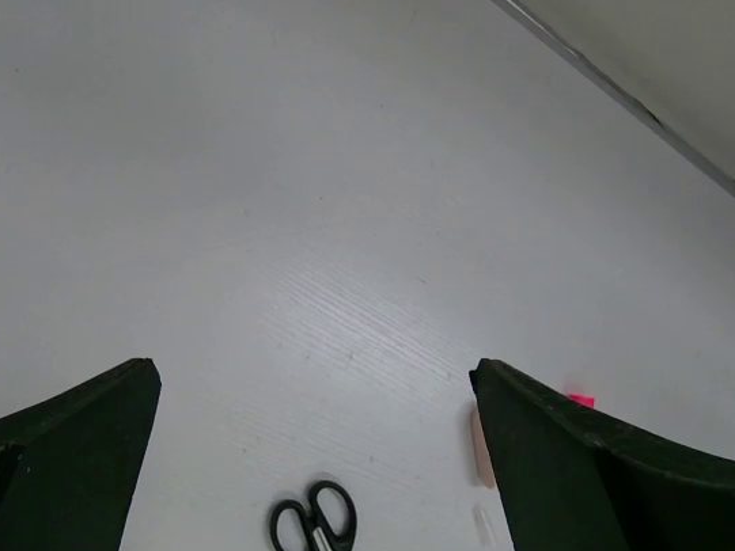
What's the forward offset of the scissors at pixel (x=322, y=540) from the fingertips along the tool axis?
Roughly 3.1 cm ahead of the tips.
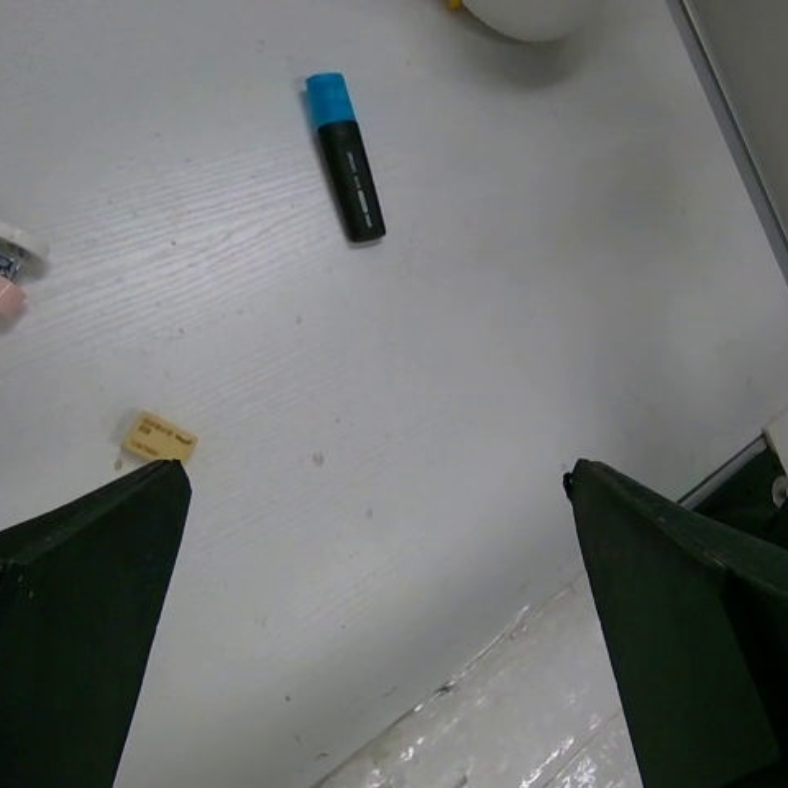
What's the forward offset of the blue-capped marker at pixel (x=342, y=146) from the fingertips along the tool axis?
Roughly 28.9 cm ahead of the tips.
